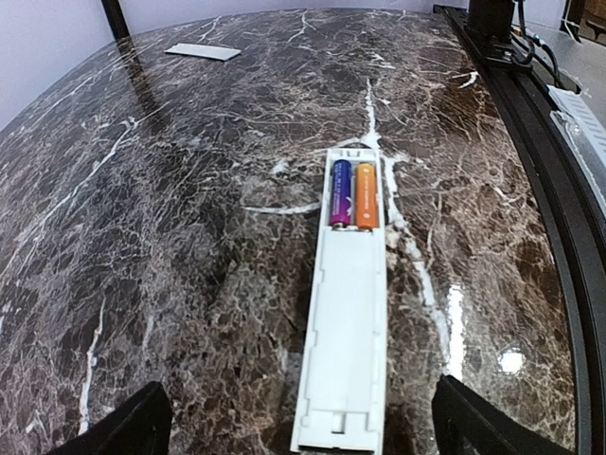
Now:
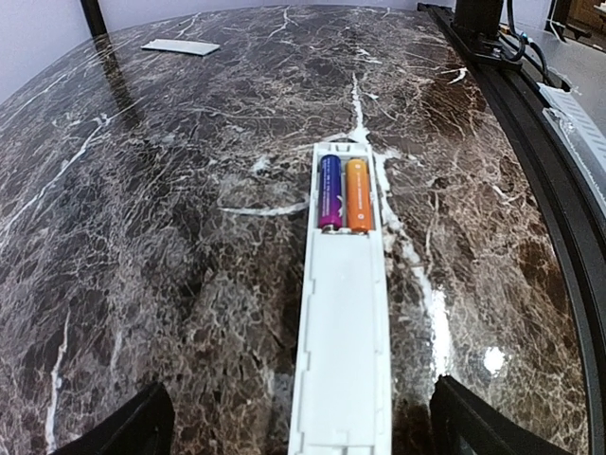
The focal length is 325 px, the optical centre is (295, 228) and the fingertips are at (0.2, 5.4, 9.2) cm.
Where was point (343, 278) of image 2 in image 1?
[348, 269]
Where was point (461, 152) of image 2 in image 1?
[466, 155]
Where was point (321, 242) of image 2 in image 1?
[330, 238]
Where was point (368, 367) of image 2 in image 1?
[367, 346]
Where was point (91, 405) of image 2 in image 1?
[123, 380]
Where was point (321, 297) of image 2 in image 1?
[328, 286]
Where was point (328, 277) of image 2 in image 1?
[335, 268]
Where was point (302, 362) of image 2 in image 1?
[310, 340]
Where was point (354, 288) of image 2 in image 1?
[358, 278]
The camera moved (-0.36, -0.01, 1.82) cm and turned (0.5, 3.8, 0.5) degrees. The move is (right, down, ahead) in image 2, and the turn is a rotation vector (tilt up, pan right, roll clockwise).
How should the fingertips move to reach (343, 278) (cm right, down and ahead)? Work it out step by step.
In image 1: (348, 269)
Lens distortion: too large to triangulate
Estimated depth ~ 11.1 cm
Right of the camera = (x - centre x) * depth / focal length = (343 - 295) * 11.1 / 325 = 1.6 cm
Down from the camera = (y - centre y) * depth / focal length = (278 - 228) * 11.1 / 325 = 1.7 cm
From the fingertips = (right, down, depth) - fingertips = (1.6, 1.7, 11.1) - (0.2, 5.4, 9.2) = (1.4, -3.7, 1.9) cm
Between the fingers? no
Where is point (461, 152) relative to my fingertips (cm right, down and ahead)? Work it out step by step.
In image 1: (466, 155)
Lens distortion: too large to triangulate
Estimated depth ~ 18.6 cm
Right of the camera ~ 10.7 cm
Down from the camera ~ -4.9 cm
From the fingertips = (right, down, depth) - fingertips = (10.7, -4.9, 18.6) - (0.2, 5.4, 9.2) = (10.5, -10.3, 9.4) cm
Between the fingers? no
